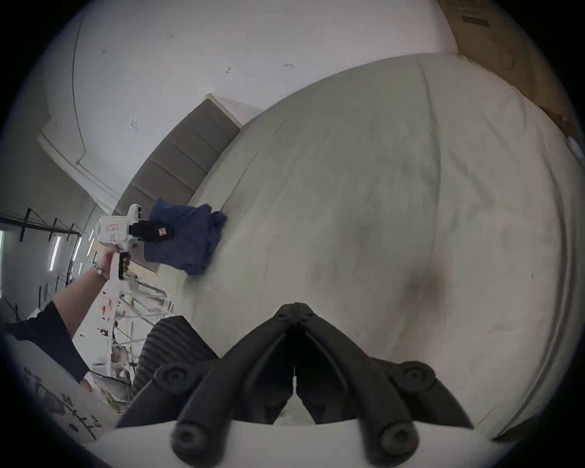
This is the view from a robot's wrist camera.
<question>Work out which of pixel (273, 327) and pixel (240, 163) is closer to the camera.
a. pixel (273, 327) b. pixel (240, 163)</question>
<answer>a.</answer>
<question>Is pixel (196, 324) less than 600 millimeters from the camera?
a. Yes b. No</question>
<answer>a.</answer>
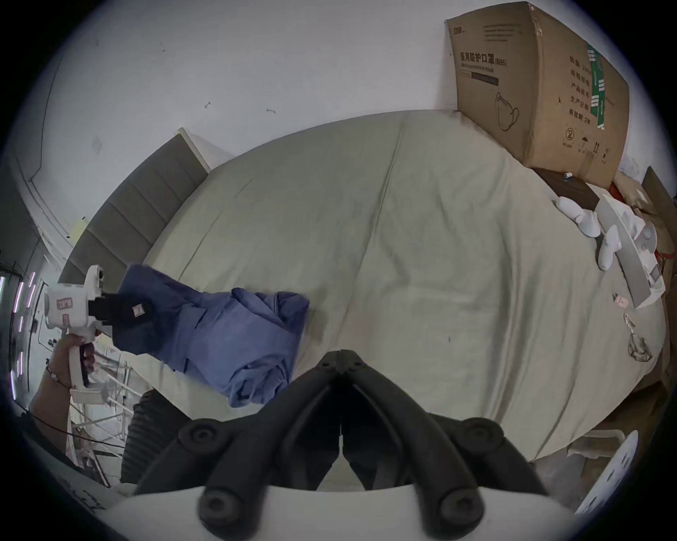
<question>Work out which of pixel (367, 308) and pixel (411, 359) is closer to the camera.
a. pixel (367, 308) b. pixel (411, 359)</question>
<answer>b.</answer>
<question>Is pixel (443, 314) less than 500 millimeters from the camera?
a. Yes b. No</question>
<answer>a.</answer>
